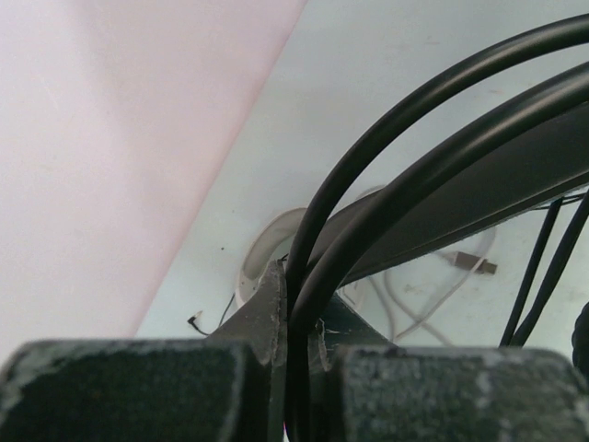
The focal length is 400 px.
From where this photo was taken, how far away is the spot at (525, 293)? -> 0.403 meters.
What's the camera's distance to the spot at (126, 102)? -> 0.610 meters.
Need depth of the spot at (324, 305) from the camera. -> 0.091 meters.
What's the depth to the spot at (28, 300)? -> 0.593 meters.
